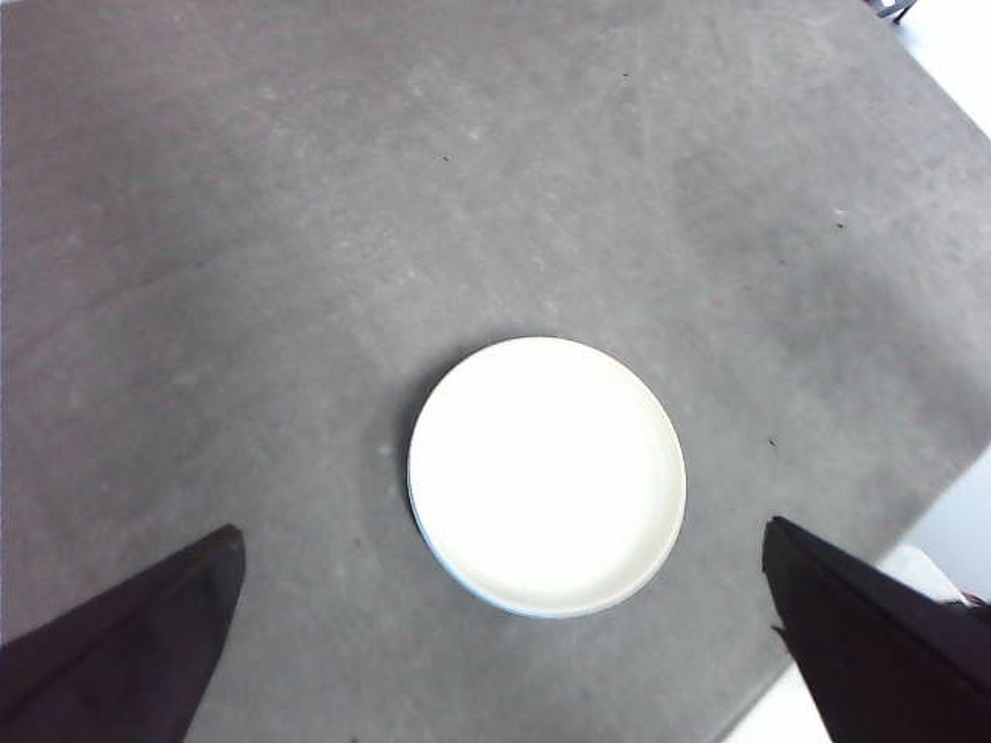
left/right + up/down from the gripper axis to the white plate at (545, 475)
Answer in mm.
right: 27 millimeters and down: 183 millimeters
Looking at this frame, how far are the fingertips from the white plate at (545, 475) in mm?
about 400 millimeters
